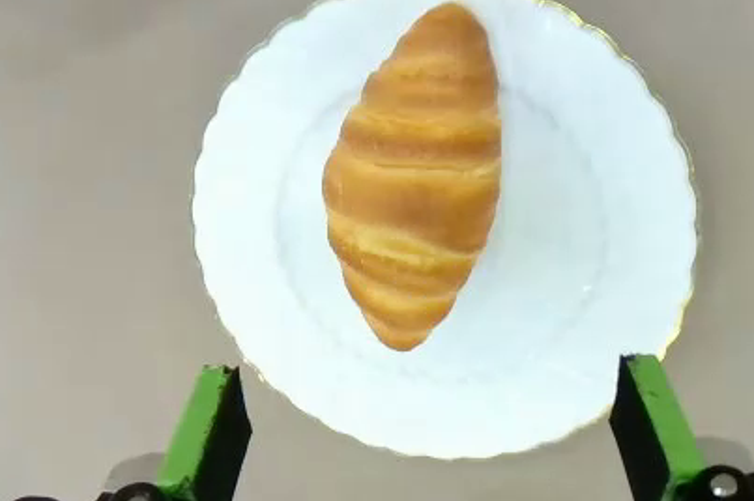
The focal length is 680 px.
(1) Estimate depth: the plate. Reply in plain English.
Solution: Maybe 28.1 centimetres.
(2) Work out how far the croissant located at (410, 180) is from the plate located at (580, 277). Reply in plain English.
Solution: ~9.3 centimetres
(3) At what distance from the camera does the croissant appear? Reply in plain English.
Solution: 24.0 centimetres or so.
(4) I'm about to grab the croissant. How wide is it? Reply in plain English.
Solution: 6.4 centimetres wide.
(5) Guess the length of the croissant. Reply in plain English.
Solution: About 12.2 centimetres, I think.
